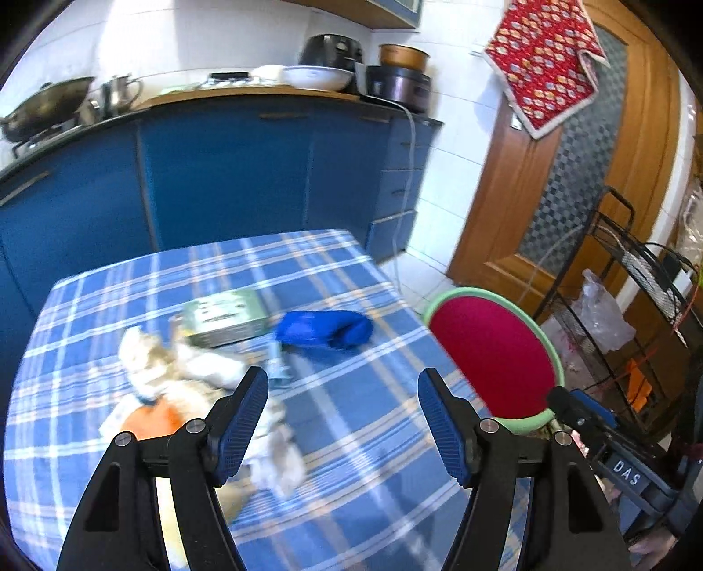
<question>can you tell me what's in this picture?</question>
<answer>a kitchen with household stuff scattered over a checked cloth, seen past black gripper jaws, with cabinets and a door behind.</answer>
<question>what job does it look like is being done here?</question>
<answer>probably tidying up a table</answer>
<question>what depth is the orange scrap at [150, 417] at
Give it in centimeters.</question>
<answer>Around 14.1 centimeters</answer>
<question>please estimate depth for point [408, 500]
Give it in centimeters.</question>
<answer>Around 16.5 centimeters</answer>
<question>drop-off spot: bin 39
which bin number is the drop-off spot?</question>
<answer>the drop-off spot is bin 39.</answer>
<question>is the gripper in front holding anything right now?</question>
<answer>nothing, its jaws are open</answer>
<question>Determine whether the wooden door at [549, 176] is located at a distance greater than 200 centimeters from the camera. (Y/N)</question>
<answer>N</answer>
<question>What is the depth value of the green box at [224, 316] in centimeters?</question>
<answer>Around 24.9 centimeters</answer>
